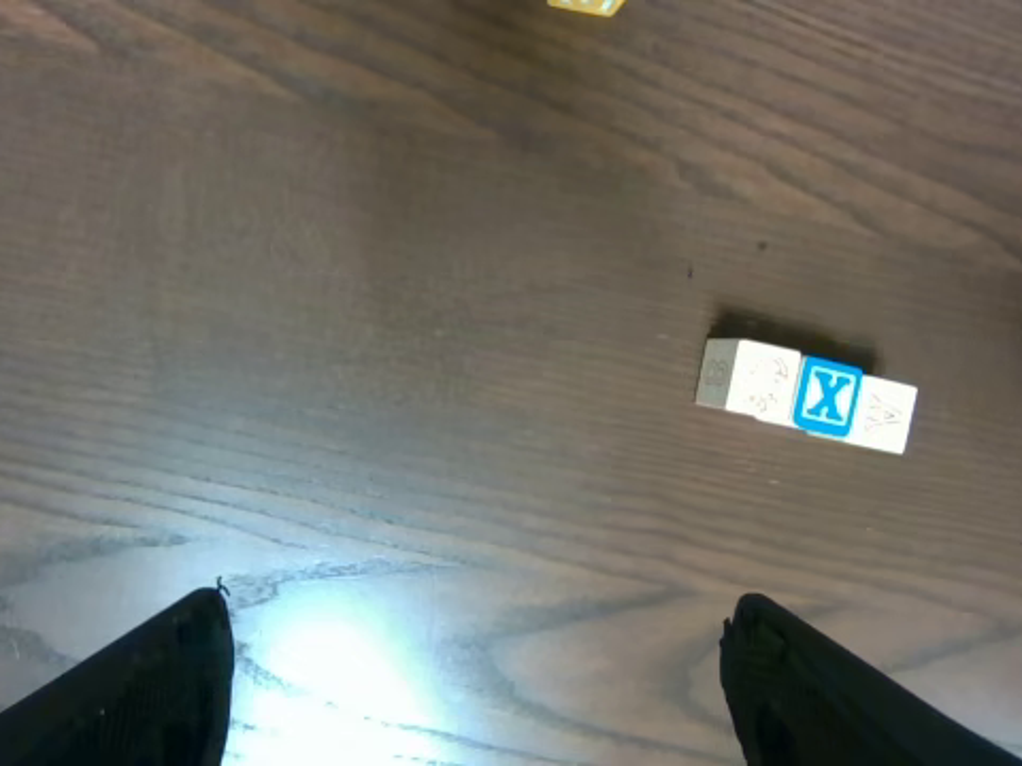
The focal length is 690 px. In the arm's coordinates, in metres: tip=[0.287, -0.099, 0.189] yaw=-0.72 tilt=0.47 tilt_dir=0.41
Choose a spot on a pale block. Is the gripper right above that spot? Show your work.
Pale block: at (884, 413)
Where the gripper would land: (376, 449)
Error right in the image ≈ 0.216 m
Error up in the image ≈ 0.016 m
Image right, in the arm's axes = (cos(yaw), sin(yaw)) = (cos(-0.72), sin(-0.72)) = (0.752, -0.659)
Image up, in the arm's axes = (-sin(yaw), cos(yaw)) = (0.659, 0.752)
Move = error right × image right + error up × image up = 0.216 × (0.752, -0.659) + 0.016 × (0.659, 0.752) = (0.173, -0.130) m
New position = tip + move = (0.287, -0.099) + (0.173, -0.130) = (0.460, -0.229) m
Length of the move = √(0.173² + (-0.130)²) = 0.216 m
Lined up (within 0.02 m)? 0.216 ≥ 0.02, so no
